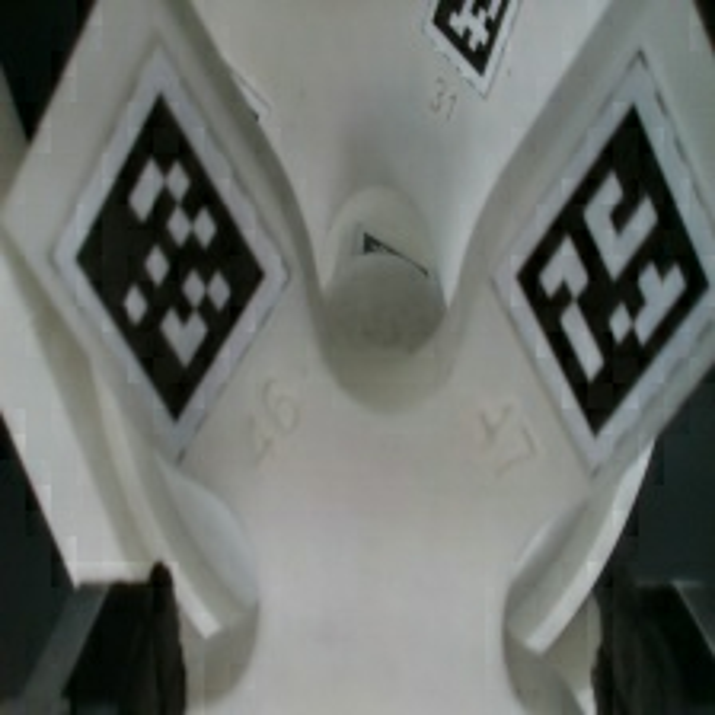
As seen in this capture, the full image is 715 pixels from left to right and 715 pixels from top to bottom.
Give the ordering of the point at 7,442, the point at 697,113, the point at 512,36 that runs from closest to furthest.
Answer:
the point at 697,113 < the point at 512,36 < the point at 7,442

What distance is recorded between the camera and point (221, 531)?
0.688ft

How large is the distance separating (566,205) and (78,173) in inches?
2.65

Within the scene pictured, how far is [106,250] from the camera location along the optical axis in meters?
0.071

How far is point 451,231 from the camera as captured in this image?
18.3 centimetres

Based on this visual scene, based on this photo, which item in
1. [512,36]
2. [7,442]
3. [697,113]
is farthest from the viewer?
[7,442]

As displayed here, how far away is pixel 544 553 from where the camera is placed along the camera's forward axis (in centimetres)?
20.3

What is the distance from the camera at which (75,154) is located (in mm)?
69

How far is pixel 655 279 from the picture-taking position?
0.072 m

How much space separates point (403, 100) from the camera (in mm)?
174

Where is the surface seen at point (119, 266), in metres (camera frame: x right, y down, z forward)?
(-0.034, -0.007, 0.072)

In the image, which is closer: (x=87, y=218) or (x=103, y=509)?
(x=87, y=218)

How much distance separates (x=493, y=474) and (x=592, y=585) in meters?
0.136

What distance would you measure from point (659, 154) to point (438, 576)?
0.155 feet

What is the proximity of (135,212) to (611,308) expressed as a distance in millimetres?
68

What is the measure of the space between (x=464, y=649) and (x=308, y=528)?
2.9 cm

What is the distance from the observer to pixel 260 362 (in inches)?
2.96

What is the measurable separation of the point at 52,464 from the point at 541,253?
17.4cm

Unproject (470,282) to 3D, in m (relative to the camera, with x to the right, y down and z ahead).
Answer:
(0.016, -0.006, 0.075)

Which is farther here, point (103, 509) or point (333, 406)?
point (103, 509)

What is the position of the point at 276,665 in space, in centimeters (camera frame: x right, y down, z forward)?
(-1.5, 3.0, 8.6)

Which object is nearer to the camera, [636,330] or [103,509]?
[636,330]

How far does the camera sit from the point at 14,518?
21.1 centimetres
